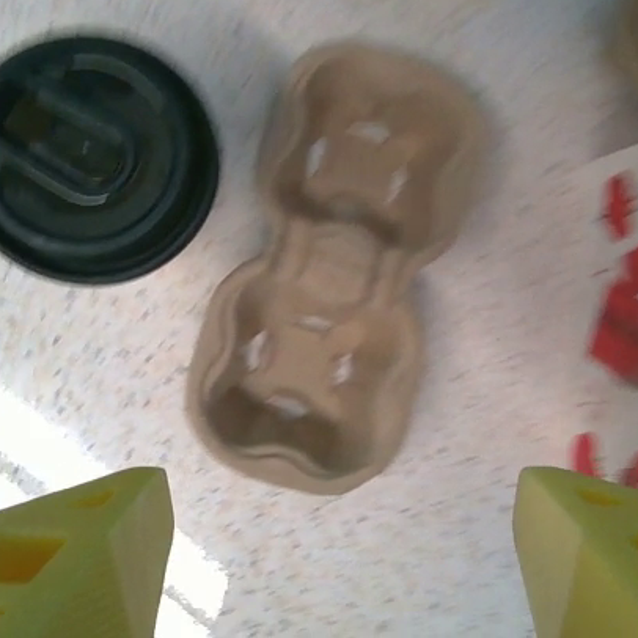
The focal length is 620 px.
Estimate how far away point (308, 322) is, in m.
0.33
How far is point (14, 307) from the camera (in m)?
0.31
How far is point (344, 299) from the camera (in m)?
0.29
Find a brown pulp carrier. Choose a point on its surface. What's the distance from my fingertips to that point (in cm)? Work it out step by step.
Where the fingertips would meet: at (343, 497), depth ≈ 9.3 cm
Brown pulp carrier: at (316, 271), depth ≈ 29.0 cm
Forward = object depth − fingertip depth = 29.0 − 9.3 = 19.7 cm
Right of the fingertips ≈ -0.9 cm
Down from the fingertips ≈ -3.4 cm
Straight-line distance = √(forward² + right² + down²) = √(19.7² + (-0.9)² + (-3.4)²) = 20.0 cm
